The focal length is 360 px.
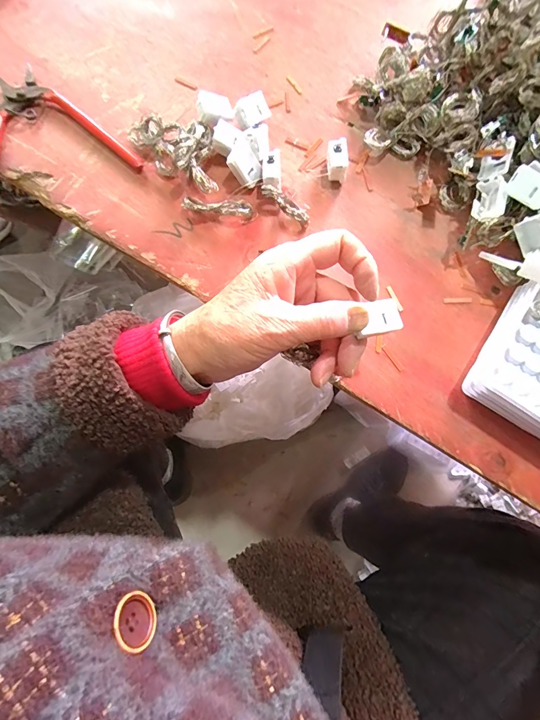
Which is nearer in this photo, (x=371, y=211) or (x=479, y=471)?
(x=479, y=471)

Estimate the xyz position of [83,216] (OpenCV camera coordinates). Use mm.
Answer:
(-151, -116, 290)

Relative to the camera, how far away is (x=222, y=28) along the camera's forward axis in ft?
1.11

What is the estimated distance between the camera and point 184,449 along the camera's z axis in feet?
2.44

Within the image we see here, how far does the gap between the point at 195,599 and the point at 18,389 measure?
0.536 ft

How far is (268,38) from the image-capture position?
334 millimetres

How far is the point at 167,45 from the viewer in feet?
1.10

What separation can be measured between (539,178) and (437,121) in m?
0.09

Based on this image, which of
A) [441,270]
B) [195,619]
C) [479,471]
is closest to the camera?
[195,619]

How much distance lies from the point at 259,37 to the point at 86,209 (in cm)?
23.0

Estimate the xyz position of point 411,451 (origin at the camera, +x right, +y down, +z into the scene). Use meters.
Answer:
(0.268, 0.172, 0.674)

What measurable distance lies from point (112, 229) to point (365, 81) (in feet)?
0.82

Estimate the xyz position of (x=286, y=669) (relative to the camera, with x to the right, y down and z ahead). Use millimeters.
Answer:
(9, 170, 196)

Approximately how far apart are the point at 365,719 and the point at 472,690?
0.09 m

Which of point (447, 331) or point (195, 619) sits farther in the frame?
point (447, 331)

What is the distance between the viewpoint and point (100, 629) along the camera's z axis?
0.492 ft

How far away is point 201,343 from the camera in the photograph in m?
0.20

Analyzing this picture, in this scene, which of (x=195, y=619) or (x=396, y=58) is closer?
(x=195, y=619)

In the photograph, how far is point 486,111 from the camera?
271 millimetres

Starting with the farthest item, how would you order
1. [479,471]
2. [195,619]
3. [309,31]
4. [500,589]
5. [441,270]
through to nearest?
1. [309,31]
2. [500,589]
3. [441,270]
4. [479,471]
5. [195,619]

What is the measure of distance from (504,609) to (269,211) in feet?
1.26

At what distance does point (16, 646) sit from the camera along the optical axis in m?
0.13

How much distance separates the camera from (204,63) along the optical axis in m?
0.33
